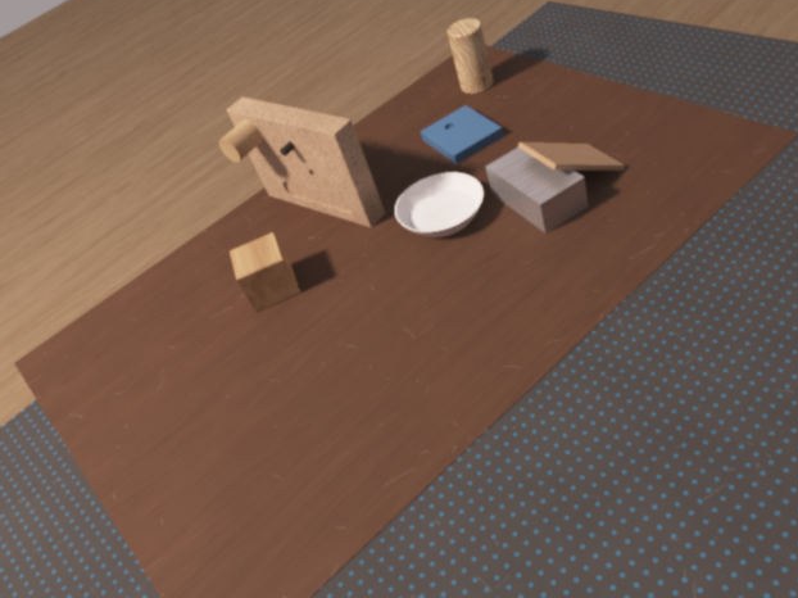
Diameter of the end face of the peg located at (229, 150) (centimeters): 3
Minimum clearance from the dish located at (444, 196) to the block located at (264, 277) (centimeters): 11
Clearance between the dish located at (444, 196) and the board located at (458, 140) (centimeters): 4
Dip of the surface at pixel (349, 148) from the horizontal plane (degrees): 90
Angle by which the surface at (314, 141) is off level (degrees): 90
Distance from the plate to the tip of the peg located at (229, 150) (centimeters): 3
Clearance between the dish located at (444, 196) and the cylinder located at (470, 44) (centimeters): 18
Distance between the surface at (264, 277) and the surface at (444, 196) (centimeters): 20
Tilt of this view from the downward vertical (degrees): 47
